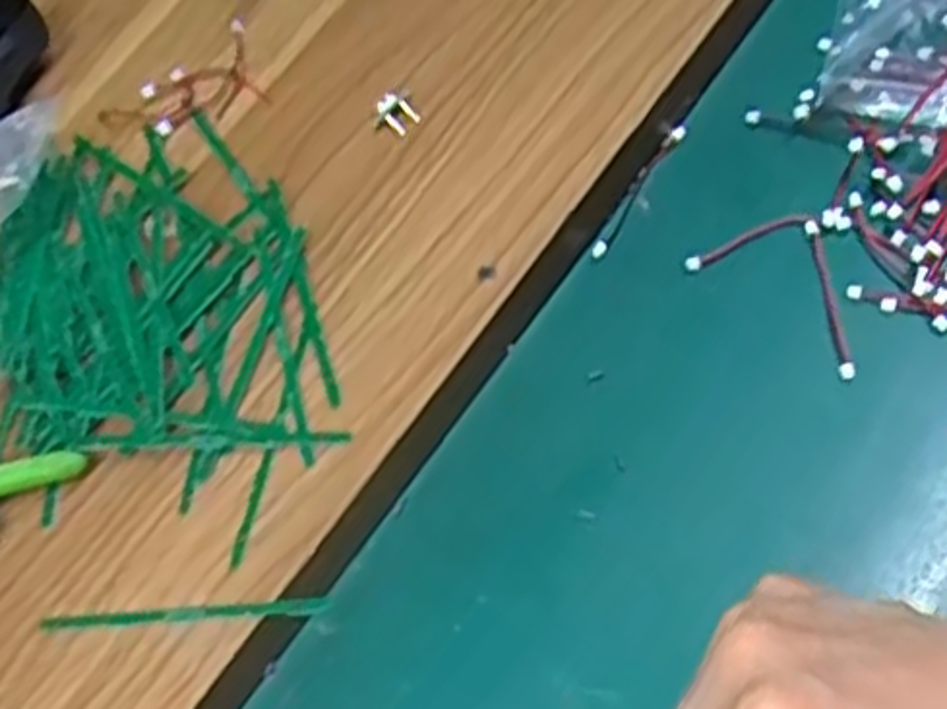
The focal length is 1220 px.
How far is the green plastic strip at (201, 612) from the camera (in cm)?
35.7
